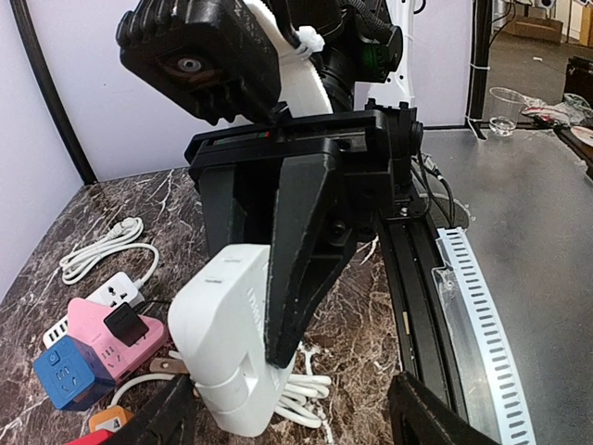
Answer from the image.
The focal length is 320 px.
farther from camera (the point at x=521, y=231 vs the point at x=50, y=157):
point at x=50, y=157
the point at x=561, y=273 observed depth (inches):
12.6
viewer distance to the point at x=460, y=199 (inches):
18.2
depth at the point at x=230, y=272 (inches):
3.8
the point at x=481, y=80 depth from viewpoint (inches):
21.8
